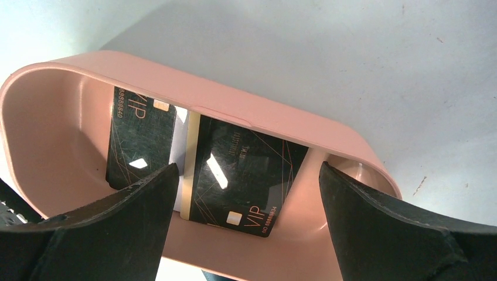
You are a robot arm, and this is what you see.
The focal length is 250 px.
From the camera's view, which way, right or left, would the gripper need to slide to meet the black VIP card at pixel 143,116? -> left
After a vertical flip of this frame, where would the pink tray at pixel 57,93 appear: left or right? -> left
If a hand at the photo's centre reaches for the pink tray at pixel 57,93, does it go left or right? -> left
